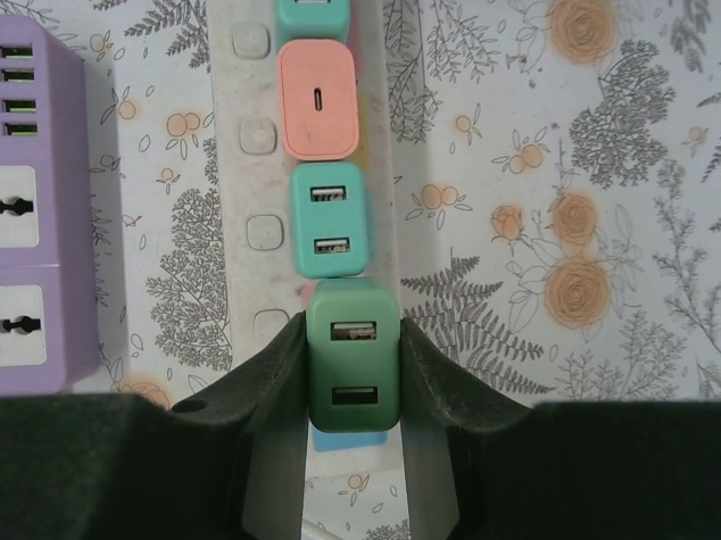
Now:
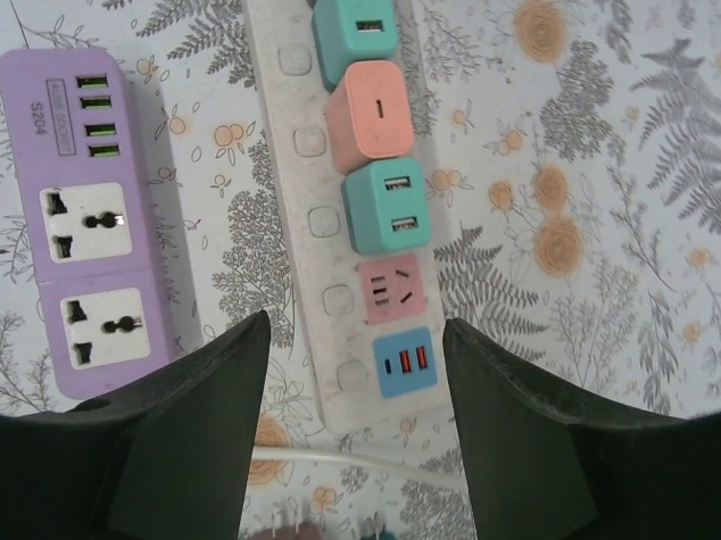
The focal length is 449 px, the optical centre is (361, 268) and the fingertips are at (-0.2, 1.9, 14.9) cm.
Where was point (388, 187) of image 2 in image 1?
[316, 197]
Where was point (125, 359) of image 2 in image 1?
[18, 364]
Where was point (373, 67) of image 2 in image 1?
[315, 48]
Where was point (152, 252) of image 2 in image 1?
[62, 248]
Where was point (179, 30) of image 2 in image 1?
[141, 4]
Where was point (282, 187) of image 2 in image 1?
[221, 187]
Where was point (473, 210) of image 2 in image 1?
[469, 237]
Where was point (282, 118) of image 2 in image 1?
[228, 108]
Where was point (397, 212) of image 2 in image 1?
[324, 229]
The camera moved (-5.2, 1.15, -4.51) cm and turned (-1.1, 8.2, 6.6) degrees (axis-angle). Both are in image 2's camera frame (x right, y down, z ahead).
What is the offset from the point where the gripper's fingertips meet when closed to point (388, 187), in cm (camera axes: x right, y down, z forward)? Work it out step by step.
In image 1: (316, 197)
Lens distortion: small
Corrected for the turn = (316, 197) rotated by (1.1, -8.2, -6.6) degrees = (241, 196)
Parallax in x = 241 - 388 = -147 px
Pixels from centre = 241 - 361 = -120 px
Depth = (focal length * move right - pixels from centre * move ahead) / parallax = (449 * (-5.2) - (-120) * (-4.51)) / (-147) = (-2334.8 - 541.2) / (-147) = -2876 / (-147) = 19.6 cm
Right of the camera = (x - centre x) * depth / focal length = (388 - 361) * 19.6 / 449 = 1.2 cm
Down from the camera = (y - centre y) * depth / focal length = (187 - 268) * 19.6 / 449 = -3.5 cm
Offset = (right, down, depth) - fingertips = (1.2, -3.5, 19.6) - (-0.2, 1.9, 14.9) = (1.4, -5.4, 4.7) cm
If I closed now, would that point be between the fingertips? no
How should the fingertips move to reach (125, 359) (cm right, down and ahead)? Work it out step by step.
In image 1: (18, 364)
Lens distortion: small
Corrected for the turn = (18, 364) rotated by (1.1, -8.2, -6.6) degrees = (-79, 415)
Parallax in x = -79 - 125 = -204 px
Pixels from centre = -79 - 361 = -440 px
Depth = (focal length * move right - pixels from centre * move ahead) / parallax = (449 * (-5.2) - (-440) * (-4.51)) / (-204) = (-2334.8 - 1984.4) / (-204) = -4319.2 / (-204) = 21.2 cm
Right of the camera = (x - centre x) * depth / focal length = (125 - 361) * 21.2 / 449 = -11.1 cm
Down from the camera = (y - centre y) * depth / focal length = (359 - 268) * 21.2 / 449 = 4.3 cm
Offset = (right, down, depth) - fingertips = (-11.1, 4.3, 21.2) - (-0.2, 1.9, 14.9) = (-10.9, 2.4, 6.3) cm
If I closed now, would that point be between the fingertips? no
